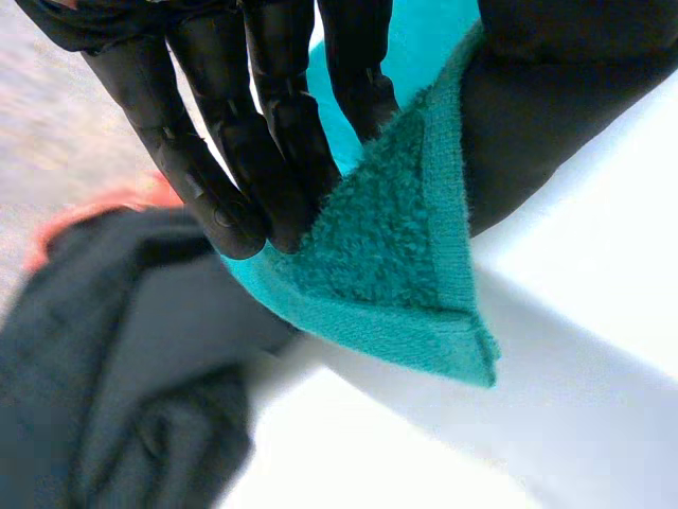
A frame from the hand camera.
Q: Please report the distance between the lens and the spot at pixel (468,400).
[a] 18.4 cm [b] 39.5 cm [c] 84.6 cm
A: [a] 18.4 cm
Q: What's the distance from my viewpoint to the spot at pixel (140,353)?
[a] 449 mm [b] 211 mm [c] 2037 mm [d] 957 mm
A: [b] 211 mm
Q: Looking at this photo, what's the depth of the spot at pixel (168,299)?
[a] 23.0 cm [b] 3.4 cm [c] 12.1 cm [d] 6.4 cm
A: [a] 23.0 cm
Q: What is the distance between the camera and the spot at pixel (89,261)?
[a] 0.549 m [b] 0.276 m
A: [b] 0.276 m
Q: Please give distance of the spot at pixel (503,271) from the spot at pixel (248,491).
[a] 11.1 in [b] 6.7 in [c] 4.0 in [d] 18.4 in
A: [b] 6.7 in
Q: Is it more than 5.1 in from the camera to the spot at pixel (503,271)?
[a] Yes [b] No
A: [a] Yes
